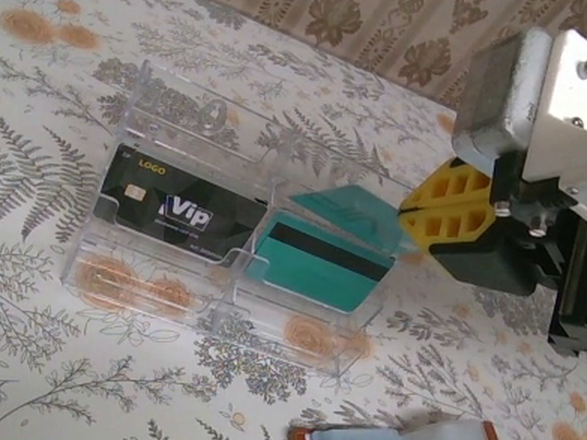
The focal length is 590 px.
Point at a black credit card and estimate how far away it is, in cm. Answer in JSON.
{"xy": [179, 209], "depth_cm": 35.0}
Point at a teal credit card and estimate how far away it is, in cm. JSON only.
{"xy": [313, 262], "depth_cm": 37.7}
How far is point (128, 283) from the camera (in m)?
0.370
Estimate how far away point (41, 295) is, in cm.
33.8
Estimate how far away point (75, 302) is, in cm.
34.6
